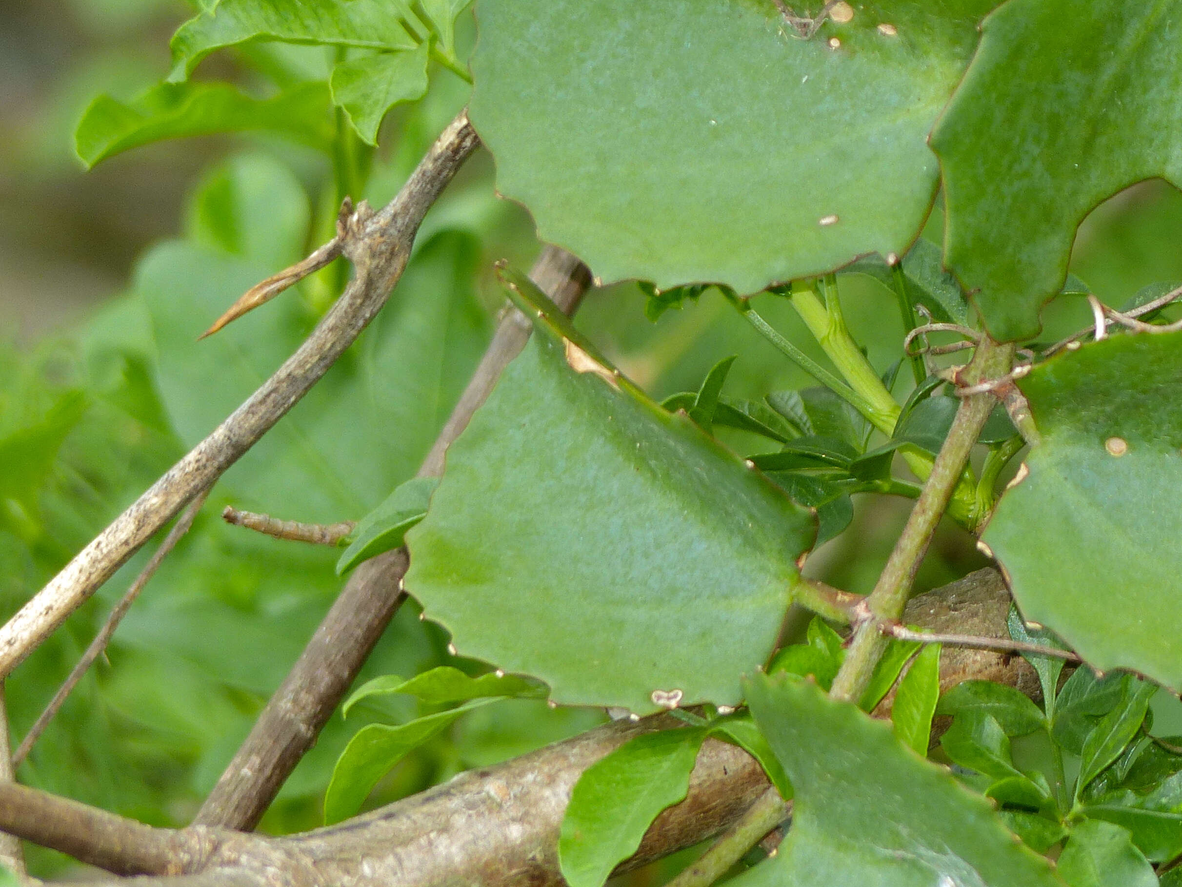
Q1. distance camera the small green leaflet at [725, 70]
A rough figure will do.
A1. 0.33 m.

